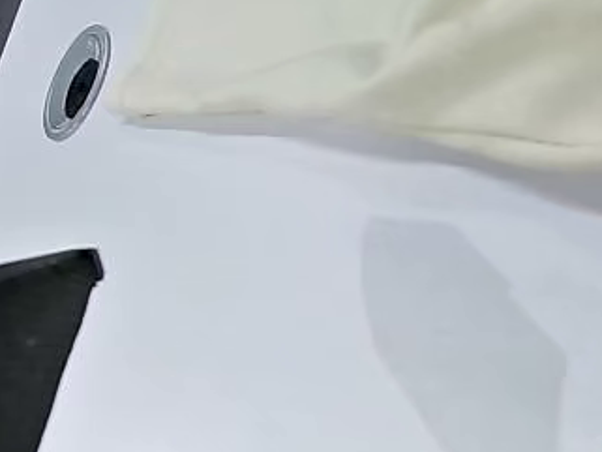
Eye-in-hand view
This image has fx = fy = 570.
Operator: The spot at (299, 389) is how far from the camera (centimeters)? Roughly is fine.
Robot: 17 cm
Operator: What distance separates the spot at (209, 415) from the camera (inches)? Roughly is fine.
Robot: 7 in
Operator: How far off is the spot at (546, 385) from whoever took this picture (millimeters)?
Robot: 115 mm
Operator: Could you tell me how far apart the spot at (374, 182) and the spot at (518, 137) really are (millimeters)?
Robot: 50 mm
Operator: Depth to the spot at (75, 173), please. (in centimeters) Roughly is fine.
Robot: 31 cm
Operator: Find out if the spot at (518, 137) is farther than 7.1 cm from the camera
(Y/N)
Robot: Y
